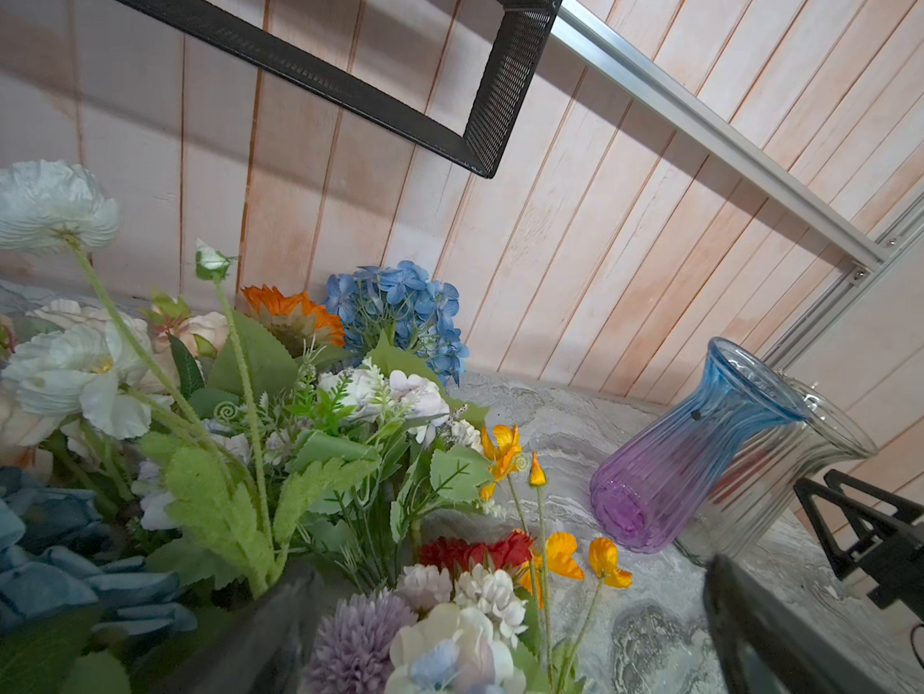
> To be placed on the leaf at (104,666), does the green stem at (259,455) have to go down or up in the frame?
down
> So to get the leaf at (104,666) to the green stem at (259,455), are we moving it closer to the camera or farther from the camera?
farther
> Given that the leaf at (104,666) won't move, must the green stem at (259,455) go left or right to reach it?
left
